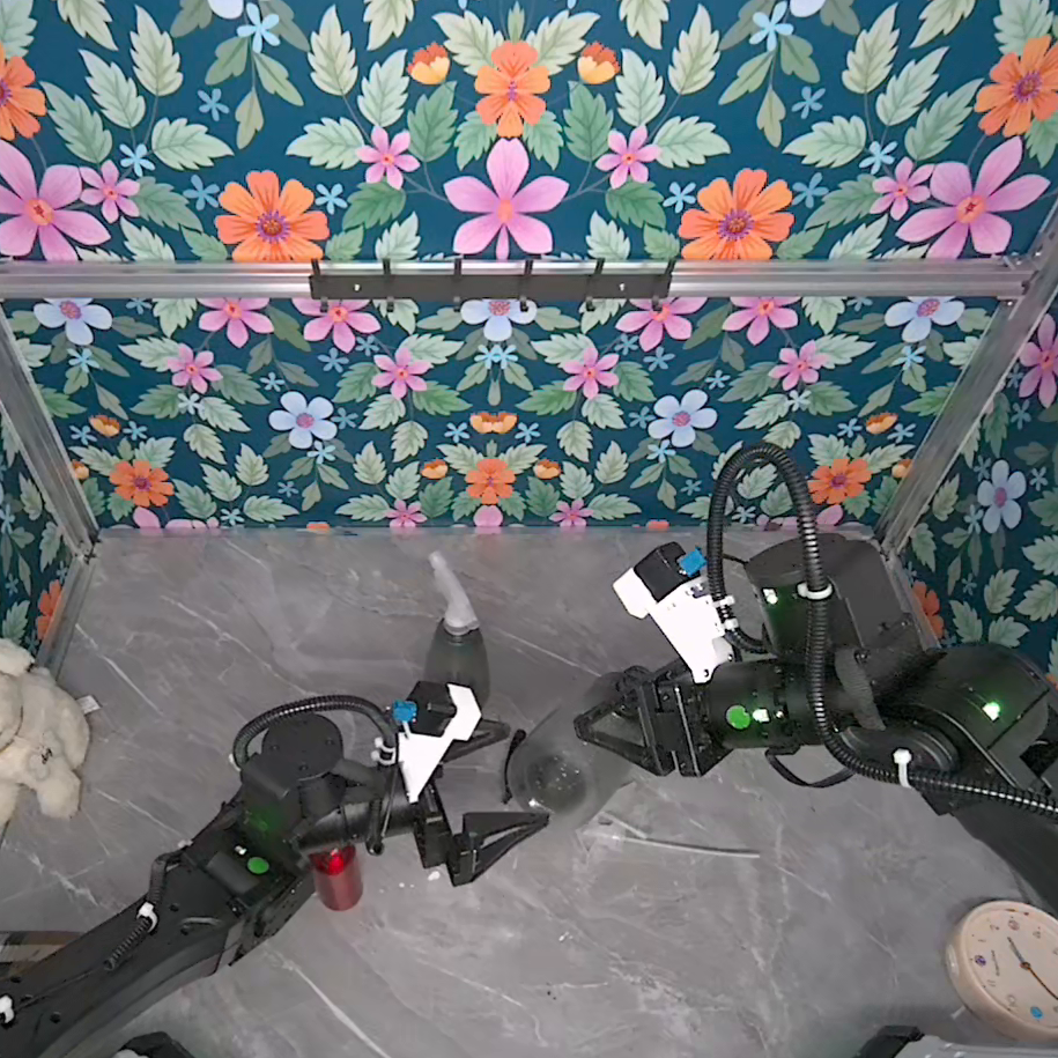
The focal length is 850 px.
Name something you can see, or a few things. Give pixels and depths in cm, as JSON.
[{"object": "black hook rail", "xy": [389, 287], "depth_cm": 93.8}]
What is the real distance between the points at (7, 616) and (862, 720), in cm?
101.5
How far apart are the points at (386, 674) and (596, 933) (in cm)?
40.2
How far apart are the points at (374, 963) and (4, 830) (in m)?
0.453
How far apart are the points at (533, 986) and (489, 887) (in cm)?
10.9
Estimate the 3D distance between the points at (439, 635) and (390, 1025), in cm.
39.8
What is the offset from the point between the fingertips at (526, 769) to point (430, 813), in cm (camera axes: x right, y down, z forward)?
-7.8, 1.9, -7.3
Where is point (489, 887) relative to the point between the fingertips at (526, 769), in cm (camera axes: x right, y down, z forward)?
-2.0, 16.5, 20.6
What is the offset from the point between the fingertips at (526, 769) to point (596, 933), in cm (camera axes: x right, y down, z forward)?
8.8, 20.1, 17.0
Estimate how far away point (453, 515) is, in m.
1.253
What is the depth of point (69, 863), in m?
0.926
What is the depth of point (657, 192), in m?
0.891
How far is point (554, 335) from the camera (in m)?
1.033
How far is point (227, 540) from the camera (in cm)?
124.0
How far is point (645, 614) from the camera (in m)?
0.578
